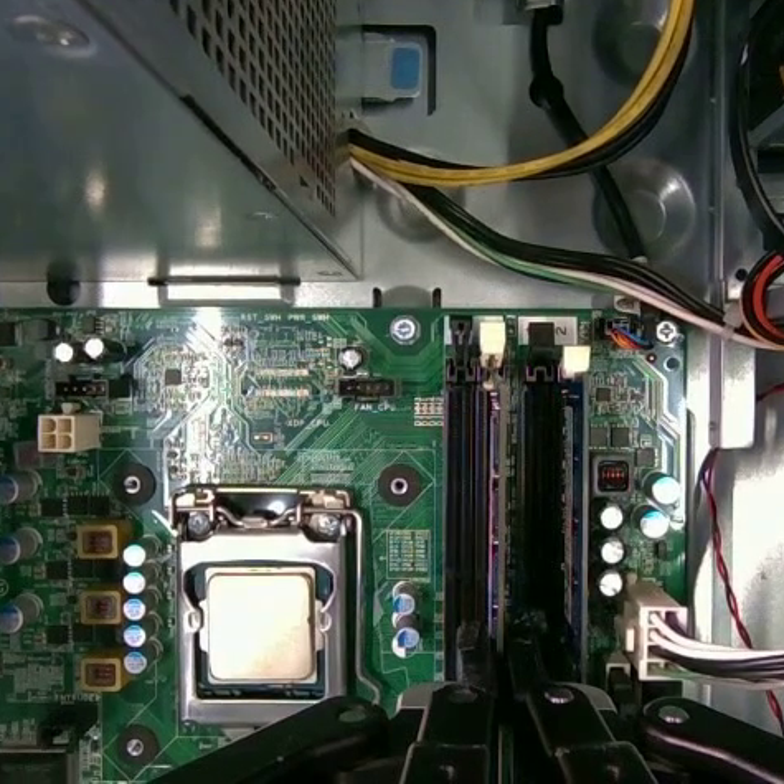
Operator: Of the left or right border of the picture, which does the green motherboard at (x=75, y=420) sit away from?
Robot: right
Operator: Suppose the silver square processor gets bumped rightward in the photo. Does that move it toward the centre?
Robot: yes
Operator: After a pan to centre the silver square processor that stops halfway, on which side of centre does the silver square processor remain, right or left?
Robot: left
